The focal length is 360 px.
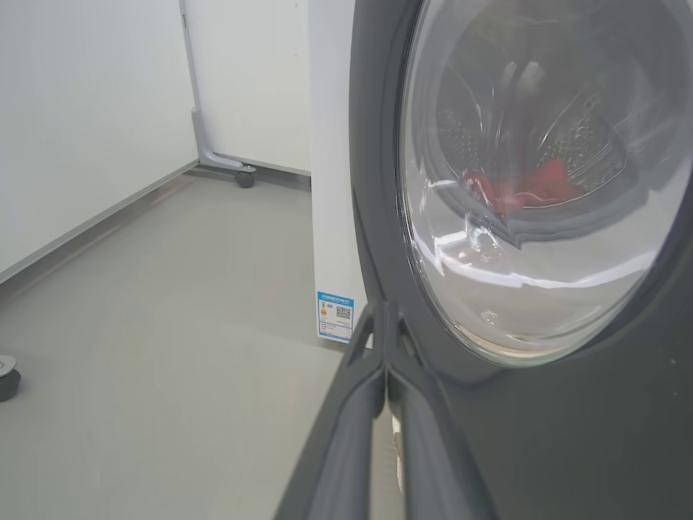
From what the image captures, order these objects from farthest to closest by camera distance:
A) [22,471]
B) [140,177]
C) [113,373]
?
1. [140,177]
2. [113,373]
3. [22,471]

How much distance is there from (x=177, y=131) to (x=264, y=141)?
24.2cm

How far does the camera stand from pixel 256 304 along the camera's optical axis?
2.461 feet

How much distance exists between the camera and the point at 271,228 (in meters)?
0.970

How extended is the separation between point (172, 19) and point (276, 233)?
61.5 cm

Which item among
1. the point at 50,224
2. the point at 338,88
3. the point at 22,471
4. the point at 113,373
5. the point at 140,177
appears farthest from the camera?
the point at 140,177

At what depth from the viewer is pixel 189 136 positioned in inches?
43.74

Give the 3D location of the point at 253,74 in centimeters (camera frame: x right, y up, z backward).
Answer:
(-25.3, 50.9, -97.9)

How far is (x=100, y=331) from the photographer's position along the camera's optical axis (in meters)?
0.685

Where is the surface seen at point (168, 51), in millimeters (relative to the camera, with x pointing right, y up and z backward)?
(-462, 543, -945)

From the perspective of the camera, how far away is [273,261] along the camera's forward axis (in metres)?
0.860

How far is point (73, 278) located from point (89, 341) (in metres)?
0.211

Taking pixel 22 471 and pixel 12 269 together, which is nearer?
pixel 22 471

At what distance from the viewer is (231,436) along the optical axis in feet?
1.737

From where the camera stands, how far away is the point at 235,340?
2.209ft

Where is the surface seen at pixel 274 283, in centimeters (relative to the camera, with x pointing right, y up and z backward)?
(-15.4, -5.3, -80.0)

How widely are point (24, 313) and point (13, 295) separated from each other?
2.76 inches

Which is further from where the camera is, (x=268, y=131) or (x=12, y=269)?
(x=268, y=131)

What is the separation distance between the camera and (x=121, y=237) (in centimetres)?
93.1

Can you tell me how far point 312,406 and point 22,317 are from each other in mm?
580

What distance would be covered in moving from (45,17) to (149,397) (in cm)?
70.5

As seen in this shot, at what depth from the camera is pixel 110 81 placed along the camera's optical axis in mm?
818

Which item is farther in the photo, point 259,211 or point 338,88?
point 259,211
